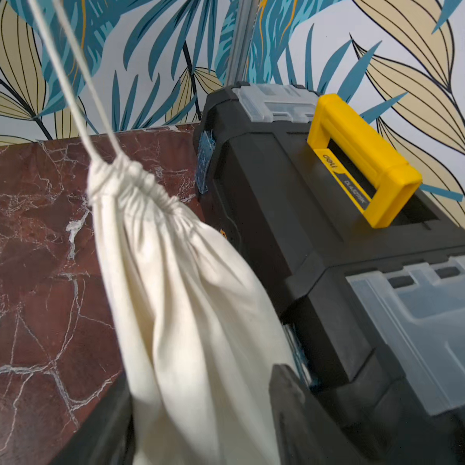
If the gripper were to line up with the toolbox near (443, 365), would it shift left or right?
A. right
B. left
A
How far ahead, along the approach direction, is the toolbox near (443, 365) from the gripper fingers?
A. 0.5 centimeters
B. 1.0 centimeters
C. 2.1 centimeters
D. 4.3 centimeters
D
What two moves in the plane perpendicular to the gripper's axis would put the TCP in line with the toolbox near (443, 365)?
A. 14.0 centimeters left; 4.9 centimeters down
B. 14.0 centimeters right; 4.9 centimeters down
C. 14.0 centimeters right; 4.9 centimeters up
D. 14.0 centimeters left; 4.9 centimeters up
B
